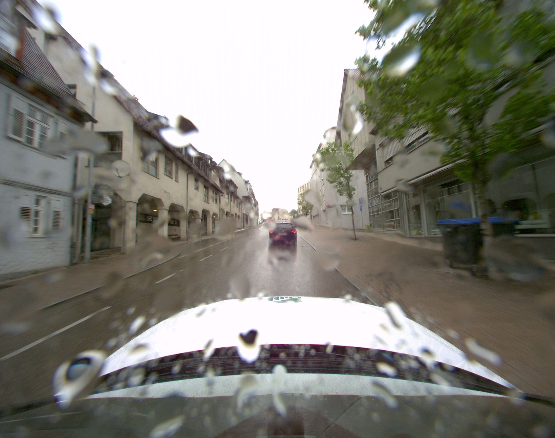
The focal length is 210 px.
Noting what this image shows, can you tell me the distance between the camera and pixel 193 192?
20.3 m

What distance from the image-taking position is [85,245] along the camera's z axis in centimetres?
847

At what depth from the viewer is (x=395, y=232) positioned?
1465 centimetres

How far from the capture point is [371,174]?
60.7ft

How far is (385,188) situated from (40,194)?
50.2 ft

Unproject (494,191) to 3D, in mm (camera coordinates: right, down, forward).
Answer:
(10392, -1266, 10133)

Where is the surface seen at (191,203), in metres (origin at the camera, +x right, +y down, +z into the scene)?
(-8.55, -1.39, 19.78)

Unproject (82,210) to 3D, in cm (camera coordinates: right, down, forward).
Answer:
(-794, -29, 830)

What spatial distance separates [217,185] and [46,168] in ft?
74.0

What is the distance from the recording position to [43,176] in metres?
7.16

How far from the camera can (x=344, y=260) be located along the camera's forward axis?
7.40 metres

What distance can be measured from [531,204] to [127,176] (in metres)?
17.9

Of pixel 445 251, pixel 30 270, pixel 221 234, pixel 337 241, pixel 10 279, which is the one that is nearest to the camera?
pixel 445 251

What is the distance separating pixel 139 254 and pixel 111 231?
543 cm

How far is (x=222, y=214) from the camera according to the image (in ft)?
107

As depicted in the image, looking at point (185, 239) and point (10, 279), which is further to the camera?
point (185, 239)

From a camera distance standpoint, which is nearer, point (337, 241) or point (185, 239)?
point (337, 241)

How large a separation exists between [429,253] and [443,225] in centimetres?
258

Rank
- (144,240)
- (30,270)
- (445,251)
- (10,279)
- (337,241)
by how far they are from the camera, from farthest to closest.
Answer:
(144,240), (337,241), (30,270), (10,279), (445,251)

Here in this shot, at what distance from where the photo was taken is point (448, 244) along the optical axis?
18.1 ft

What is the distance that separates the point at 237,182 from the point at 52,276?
140 feet

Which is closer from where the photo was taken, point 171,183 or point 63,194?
point 63,194

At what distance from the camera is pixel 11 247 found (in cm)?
627
